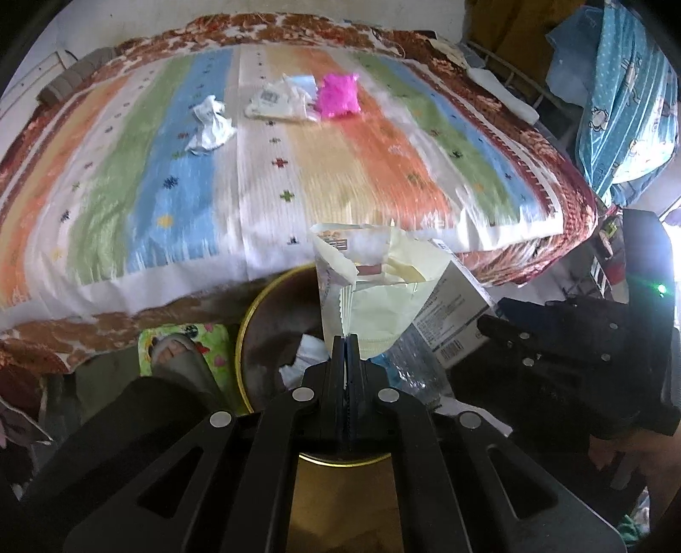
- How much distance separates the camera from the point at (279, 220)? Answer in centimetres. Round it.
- 28 cm
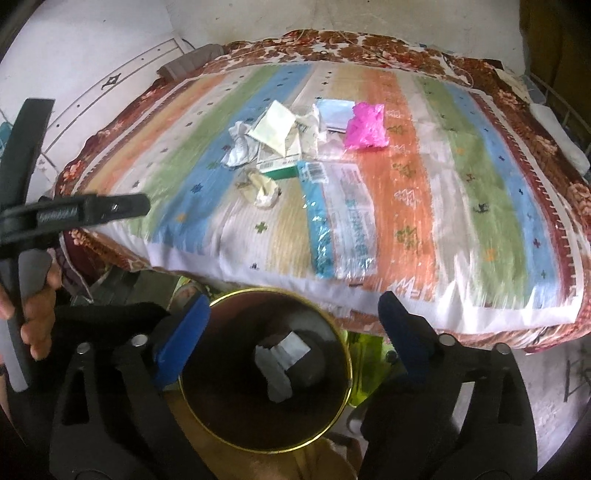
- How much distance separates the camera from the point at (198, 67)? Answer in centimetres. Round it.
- 93 cm
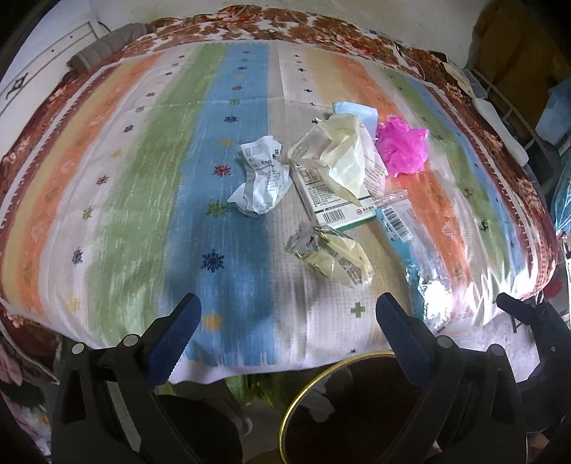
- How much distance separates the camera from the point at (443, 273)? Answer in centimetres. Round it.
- 24 cm
